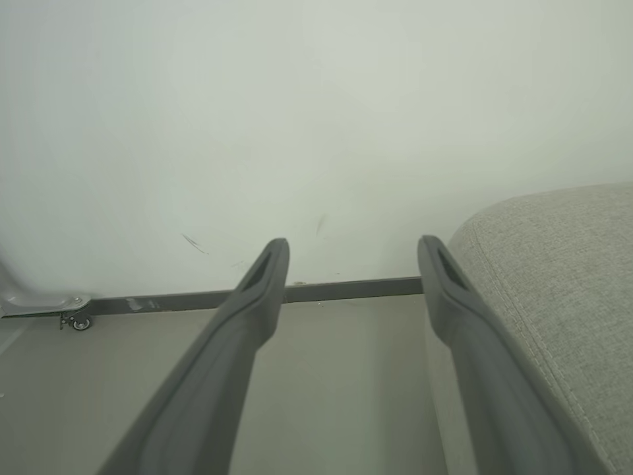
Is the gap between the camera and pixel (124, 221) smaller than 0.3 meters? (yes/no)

no

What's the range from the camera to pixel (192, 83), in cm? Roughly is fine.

Close to 53 centimeters.

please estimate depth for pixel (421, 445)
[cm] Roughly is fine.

Roughly 47 centimeters.

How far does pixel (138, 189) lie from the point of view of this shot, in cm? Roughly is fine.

It's roughly 64 centimeters from the lens.

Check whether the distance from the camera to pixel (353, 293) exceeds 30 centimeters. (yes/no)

yes

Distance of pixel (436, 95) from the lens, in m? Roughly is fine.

0.50 meters from the camera.

